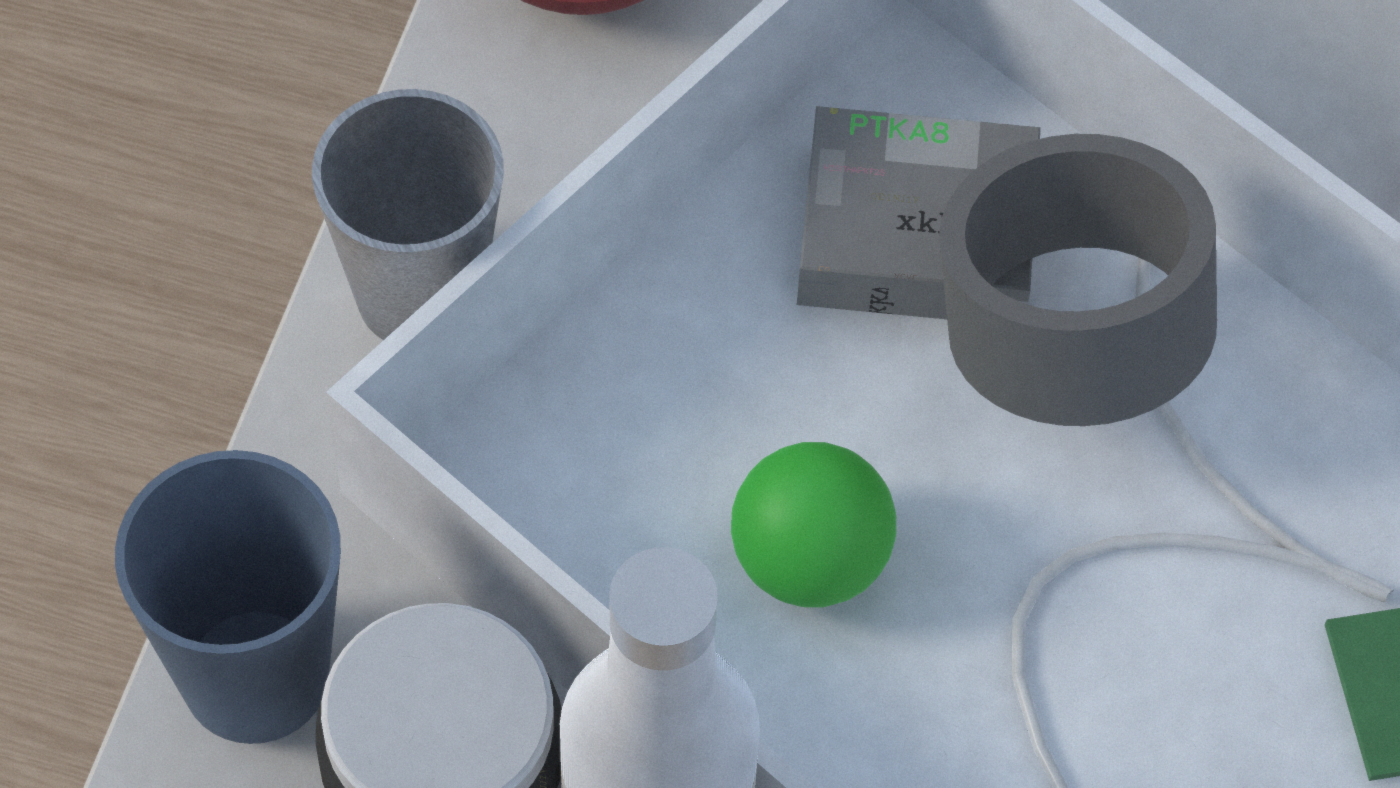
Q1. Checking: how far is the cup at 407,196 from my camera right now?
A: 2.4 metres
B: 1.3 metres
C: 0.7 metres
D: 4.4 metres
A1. B

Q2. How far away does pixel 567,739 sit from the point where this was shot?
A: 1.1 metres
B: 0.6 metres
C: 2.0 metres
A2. A

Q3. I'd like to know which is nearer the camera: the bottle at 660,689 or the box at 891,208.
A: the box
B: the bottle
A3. B

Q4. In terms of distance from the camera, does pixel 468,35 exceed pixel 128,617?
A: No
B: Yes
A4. A

